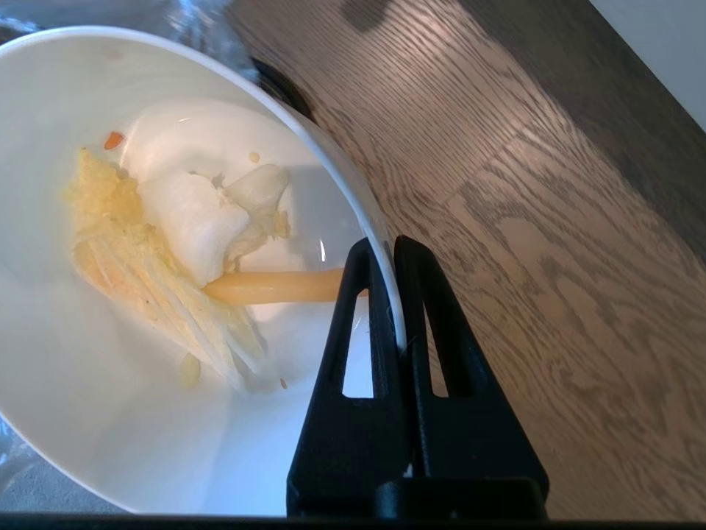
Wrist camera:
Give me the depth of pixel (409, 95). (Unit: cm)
49.6

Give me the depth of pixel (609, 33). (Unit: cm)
45.6

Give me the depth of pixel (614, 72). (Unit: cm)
46.5

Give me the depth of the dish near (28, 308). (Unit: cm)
13.2

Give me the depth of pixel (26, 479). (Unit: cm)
71.2

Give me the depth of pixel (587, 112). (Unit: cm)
47.8

